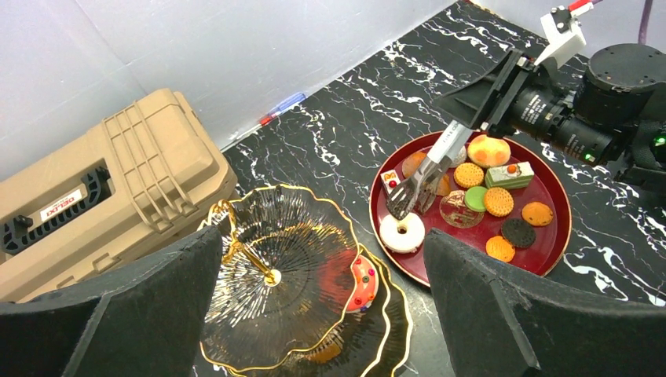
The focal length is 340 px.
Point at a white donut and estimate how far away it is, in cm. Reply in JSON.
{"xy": [400, 233], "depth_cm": 54.4}
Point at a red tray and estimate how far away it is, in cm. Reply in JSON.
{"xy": [537, 258], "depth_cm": 49.9}
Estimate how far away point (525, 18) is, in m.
0.767
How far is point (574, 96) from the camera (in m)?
0.341
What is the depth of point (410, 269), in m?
0.525
